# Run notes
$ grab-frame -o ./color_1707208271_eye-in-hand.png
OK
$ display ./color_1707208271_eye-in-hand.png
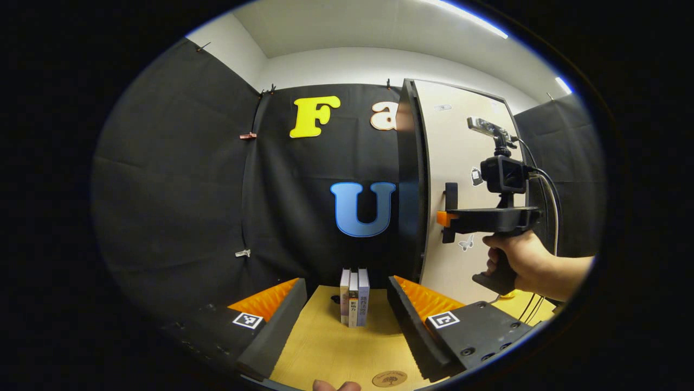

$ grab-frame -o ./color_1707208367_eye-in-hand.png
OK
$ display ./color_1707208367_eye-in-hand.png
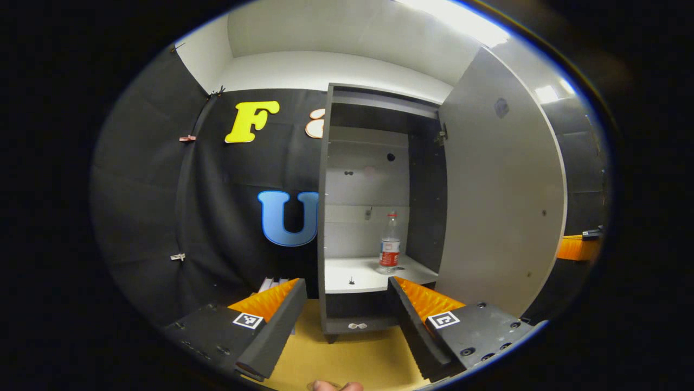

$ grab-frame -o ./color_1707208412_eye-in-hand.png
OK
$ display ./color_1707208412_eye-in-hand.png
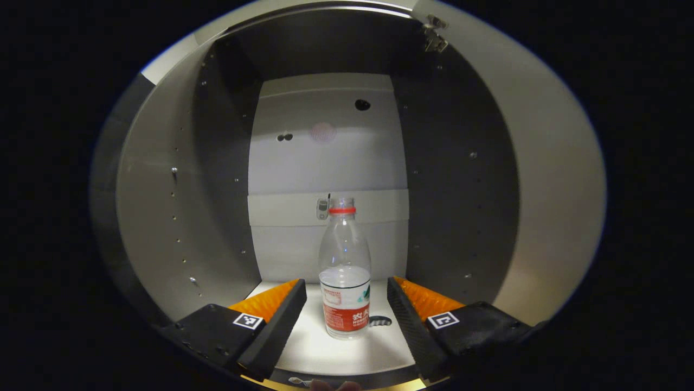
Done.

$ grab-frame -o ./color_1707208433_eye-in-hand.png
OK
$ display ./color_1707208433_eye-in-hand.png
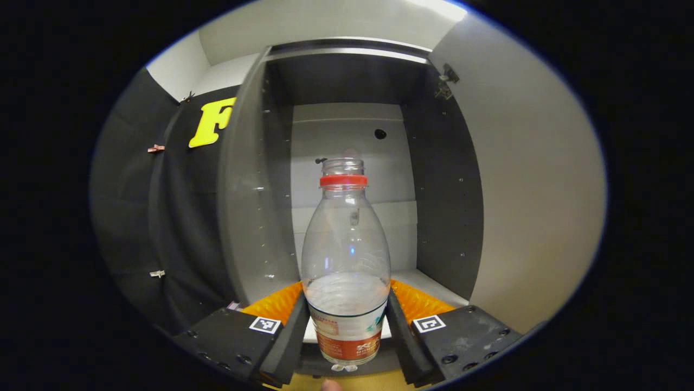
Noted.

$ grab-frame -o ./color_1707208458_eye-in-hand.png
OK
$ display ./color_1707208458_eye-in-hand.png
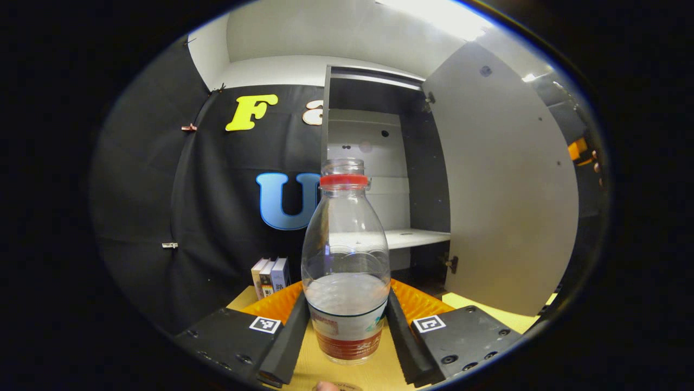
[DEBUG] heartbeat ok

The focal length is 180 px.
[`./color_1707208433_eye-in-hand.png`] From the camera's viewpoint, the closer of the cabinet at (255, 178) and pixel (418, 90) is the cabinet at (255, 178).
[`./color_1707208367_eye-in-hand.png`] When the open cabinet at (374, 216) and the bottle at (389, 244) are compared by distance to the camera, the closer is the bottle.
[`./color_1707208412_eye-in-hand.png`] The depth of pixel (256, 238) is 35 cm.
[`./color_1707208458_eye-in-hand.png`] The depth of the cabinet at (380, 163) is 72 cm.
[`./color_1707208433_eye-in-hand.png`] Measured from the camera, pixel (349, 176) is 10 cm away.
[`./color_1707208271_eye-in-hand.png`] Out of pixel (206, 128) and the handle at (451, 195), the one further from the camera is pixel (206, 128).
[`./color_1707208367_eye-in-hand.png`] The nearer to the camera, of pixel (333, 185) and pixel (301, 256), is pixel (333, 185).
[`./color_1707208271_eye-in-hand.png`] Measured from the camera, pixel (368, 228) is 85 cm away.
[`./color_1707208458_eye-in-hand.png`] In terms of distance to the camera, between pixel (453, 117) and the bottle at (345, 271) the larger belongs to pixel (453, 117).
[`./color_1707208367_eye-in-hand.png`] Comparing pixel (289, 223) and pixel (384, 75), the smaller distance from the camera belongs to pixel (289, 223).
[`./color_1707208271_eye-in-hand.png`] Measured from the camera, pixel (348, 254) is 87 cm away.
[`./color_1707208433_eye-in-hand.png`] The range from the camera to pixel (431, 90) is 30 cm.
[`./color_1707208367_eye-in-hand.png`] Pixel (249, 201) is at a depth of 76 cm.
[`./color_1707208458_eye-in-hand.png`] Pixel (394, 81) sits 49 cm from the camera.
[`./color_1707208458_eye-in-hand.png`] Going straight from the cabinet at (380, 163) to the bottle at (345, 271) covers 68 cm.
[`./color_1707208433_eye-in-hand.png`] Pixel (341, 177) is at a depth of 10 cm.
